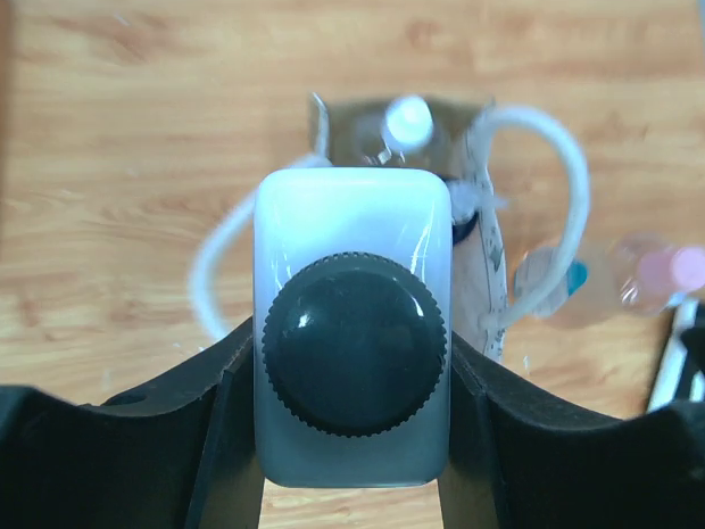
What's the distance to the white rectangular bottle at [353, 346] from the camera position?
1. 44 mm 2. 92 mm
2. 92 mm
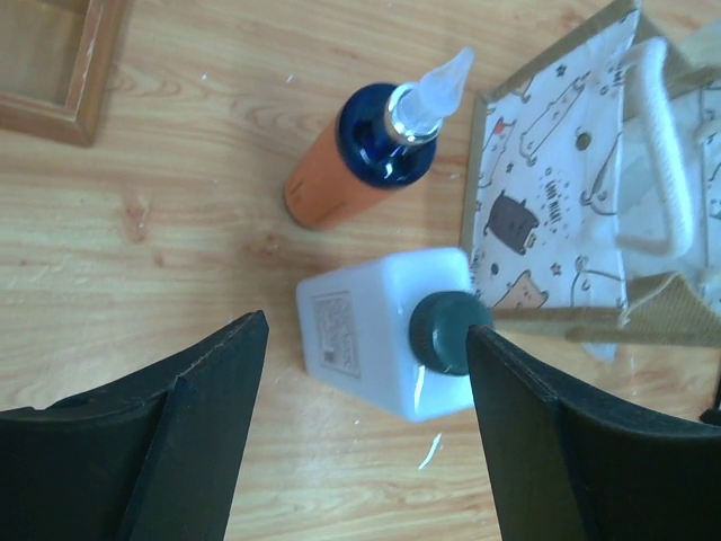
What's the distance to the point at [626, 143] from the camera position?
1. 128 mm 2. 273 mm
2. 273 mm
